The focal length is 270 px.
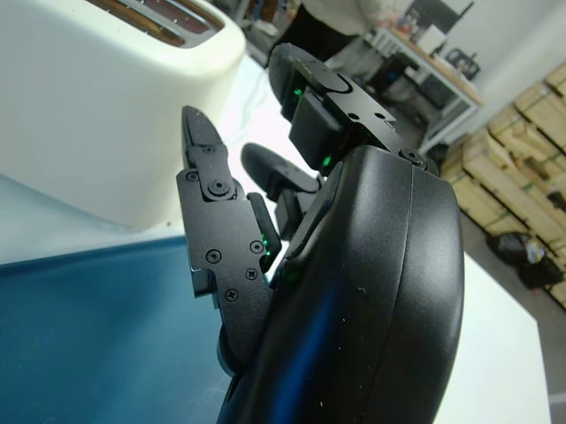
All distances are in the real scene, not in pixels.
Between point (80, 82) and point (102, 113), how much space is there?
0.02 metres

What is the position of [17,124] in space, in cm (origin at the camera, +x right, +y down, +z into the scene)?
(-16.2, -5.2, 16.3)

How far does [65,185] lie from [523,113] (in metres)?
3.72

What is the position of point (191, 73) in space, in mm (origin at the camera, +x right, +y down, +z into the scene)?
(-45, -72, 141)

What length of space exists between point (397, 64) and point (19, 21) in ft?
13.55

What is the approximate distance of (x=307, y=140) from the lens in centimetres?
10.5

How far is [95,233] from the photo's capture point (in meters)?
0.22

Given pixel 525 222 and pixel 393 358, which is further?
pixel 525 222

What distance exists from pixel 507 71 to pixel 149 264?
4492 mm

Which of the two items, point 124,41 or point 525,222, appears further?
point 525,222

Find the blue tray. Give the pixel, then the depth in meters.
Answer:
(89, 336), 0.178 meters

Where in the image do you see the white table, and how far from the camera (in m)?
(500, 354), 0.402 m

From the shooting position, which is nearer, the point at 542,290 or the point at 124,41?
the point at 124,41

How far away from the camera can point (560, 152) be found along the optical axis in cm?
239.6

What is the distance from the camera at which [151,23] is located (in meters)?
0.16

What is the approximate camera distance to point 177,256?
0.24 meters

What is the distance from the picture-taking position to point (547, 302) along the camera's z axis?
9.159 ft

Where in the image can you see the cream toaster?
(98, 105)

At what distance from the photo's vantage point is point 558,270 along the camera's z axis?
8.656 feet

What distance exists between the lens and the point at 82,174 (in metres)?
0.19
